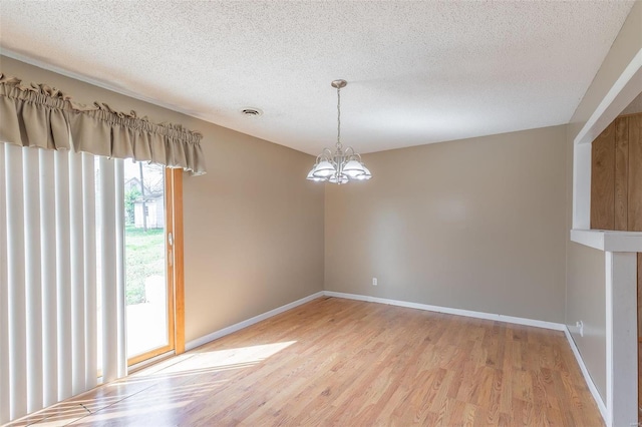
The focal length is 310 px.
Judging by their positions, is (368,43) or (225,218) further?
(225,218)

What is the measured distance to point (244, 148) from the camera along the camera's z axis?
3889 millimetres

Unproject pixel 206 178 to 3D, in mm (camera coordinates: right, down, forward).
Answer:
(-1276, -384, 3396)

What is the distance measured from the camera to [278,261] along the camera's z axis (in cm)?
443

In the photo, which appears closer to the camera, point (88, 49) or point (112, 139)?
point (88, 49)

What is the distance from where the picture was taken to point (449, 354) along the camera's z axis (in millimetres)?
3055

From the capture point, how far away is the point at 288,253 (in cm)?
462

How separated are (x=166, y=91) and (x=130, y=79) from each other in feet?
0.92

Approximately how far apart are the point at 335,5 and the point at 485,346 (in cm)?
340

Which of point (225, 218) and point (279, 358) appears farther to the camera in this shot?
point (225, 218)

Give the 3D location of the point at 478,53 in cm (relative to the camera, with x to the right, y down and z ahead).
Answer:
(106, -107, 204)

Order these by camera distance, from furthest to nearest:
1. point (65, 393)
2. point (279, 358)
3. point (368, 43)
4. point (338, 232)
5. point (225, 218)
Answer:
point (338, 232)
point (225, 218)
point (279, 358)
point (65, 393)
point (368, 43)

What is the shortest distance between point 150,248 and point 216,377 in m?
1.37

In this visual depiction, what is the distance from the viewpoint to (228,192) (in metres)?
3.66

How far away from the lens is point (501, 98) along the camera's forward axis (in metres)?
2.81

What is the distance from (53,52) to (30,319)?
1.83 meters

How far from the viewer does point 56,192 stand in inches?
89.3

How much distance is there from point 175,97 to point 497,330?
431 centimetres

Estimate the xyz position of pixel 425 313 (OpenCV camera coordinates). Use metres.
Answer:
(1.49, 1.42, 4.34)

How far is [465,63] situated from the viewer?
85.6 inches

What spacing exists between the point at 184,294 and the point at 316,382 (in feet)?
5.24

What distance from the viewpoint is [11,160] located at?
205 centimetres

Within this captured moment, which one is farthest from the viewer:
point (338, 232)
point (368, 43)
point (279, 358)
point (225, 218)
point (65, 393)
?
point (338, 232)
